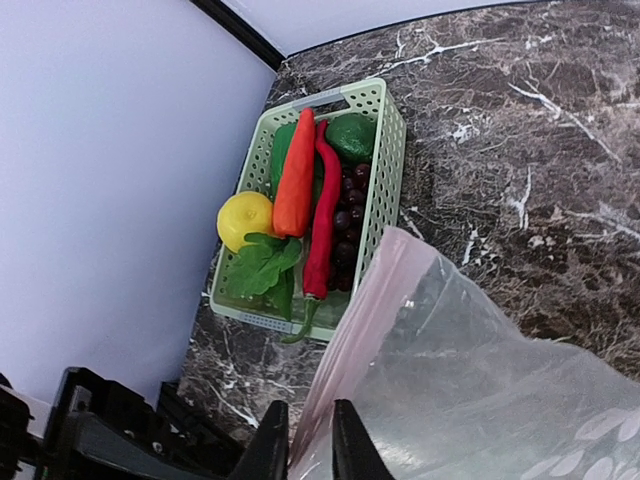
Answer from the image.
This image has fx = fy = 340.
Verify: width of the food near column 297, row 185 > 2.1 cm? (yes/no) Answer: yes
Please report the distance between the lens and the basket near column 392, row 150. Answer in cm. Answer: approximately 37.7 cm
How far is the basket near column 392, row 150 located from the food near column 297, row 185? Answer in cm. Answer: approximately 11.6 cm
